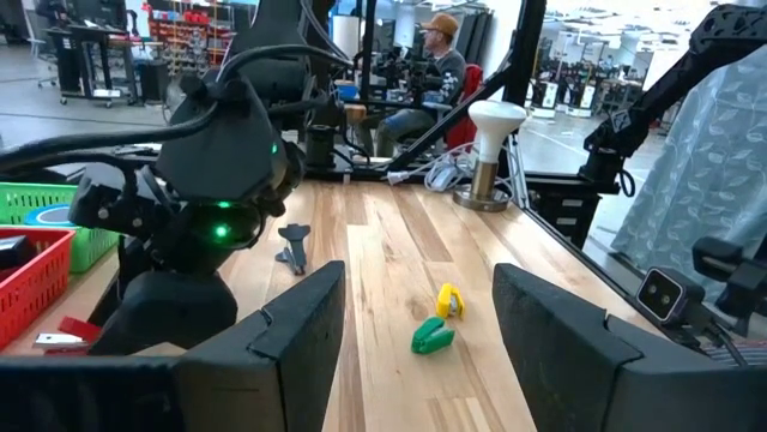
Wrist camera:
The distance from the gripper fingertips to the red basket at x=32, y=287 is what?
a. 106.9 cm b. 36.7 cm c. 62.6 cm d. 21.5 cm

b

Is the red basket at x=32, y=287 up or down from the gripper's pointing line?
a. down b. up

a

